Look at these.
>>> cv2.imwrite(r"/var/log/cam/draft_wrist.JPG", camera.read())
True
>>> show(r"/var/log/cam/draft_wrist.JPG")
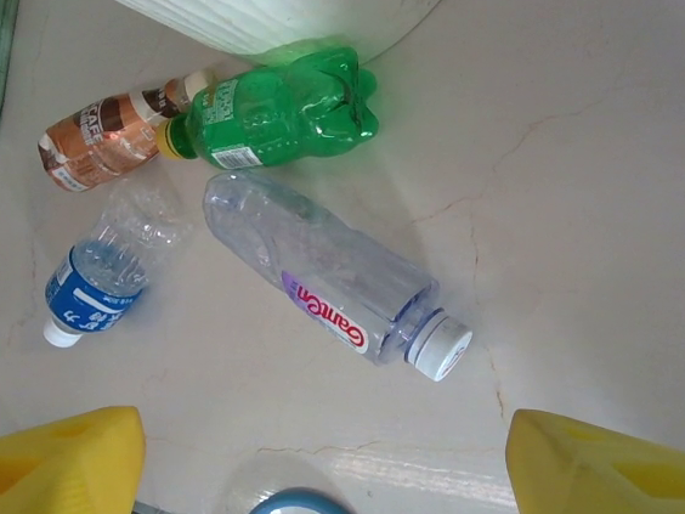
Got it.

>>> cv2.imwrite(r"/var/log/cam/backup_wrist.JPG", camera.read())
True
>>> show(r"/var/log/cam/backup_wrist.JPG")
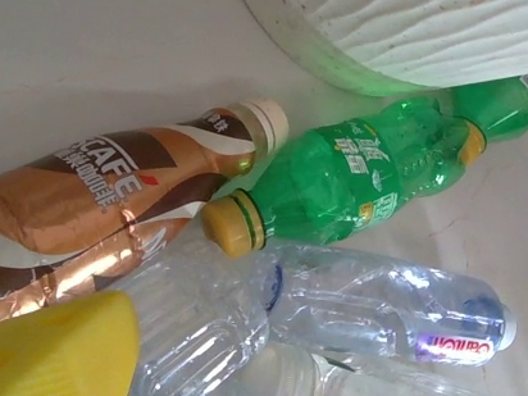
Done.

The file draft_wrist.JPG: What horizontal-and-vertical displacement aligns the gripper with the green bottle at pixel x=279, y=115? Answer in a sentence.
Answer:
Lining the jaws up with the green bottle at pixel x=279, y=115 requires a translation of 2.6cm left and 2.4cm up.
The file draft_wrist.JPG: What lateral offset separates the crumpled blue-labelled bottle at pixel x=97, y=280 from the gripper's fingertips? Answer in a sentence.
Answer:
The TCP must translate sideways to align with the crumpled blue-labelled bottle at pixel x=97, y=280, by 16.9cm left.
